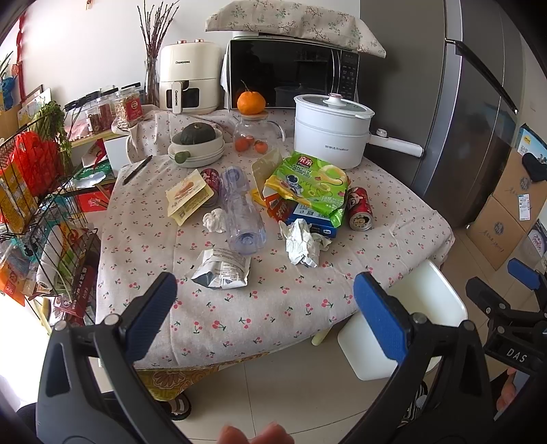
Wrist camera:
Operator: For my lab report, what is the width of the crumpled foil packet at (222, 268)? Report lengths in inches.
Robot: 2.9 inches.
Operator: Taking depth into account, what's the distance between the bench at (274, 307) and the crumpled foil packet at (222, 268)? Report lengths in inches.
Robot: 3.5 inches.
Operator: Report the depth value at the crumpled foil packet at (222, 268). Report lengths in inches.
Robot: 11.2 inches.
